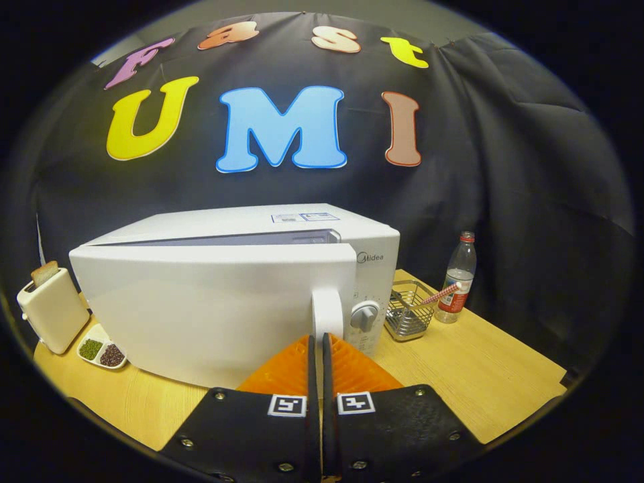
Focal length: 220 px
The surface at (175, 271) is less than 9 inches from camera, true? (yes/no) yes
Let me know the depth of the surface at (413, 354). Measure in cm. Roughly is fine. 31 centimetres
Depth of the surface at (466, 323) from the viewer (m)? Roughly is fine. 0.38 metres
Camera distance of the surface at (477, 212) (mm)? 608 millimetres
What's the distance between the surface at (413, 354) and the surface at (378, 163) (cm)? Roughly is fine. 54 centimetres
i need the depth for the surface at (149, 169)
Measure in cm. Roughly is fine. 43 centimetres
